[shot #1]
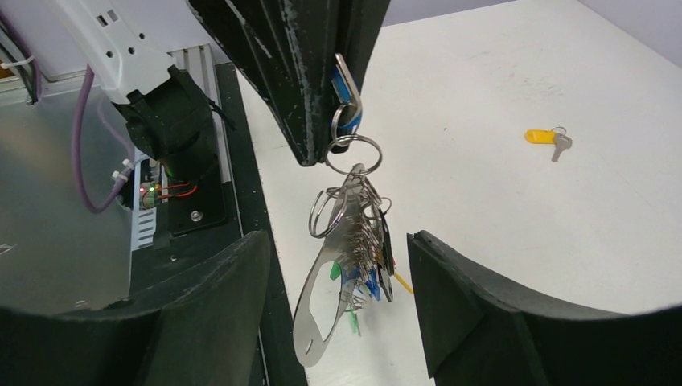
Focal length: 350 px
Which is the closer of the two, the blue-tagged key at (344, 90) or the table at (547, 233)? blue-tagged key
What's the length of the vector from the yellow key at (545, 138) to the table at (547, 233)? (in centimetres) 15.7
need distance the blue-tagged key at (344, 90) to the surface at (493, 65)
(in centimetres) 57.3
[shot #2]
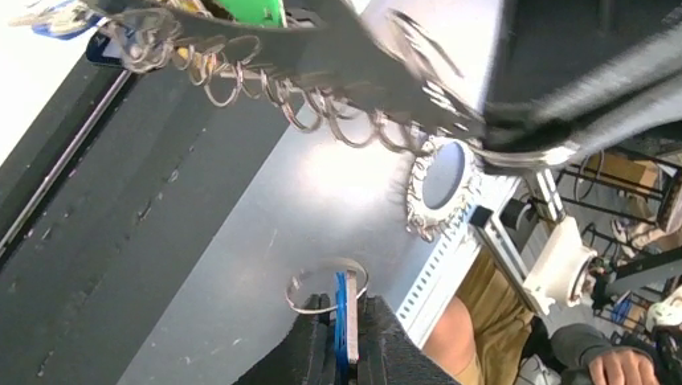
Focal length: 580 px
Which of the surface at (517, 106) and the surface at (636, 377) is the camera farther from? surface at (636, 377)
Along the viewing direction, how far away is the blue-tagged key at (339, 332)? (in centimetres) 10.8
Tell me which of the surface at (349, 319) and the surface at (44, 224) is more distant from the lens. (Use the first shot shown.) surface at (44, 224)
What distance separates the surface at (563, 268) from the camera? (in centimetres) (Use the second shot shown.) 97.7
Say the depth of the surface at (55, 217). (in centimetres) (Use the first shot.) 44.6
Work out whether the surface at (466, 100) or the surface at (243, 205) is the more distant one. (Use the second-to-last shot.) surface at (466, 100)
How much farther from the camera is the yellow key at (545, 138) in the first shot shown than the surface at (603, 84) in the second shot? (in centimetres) 36.6
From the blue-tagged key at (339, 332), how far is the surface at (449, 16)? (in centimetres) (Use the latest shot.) 54.6
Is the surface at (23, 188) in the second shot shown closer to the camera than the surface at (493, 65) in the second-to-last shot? Yes.
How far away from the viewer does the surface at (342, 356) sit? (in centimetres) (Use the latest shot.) 9.8
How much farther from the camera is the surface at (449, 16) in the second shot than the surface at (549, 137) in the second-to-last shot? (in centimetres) 11.4
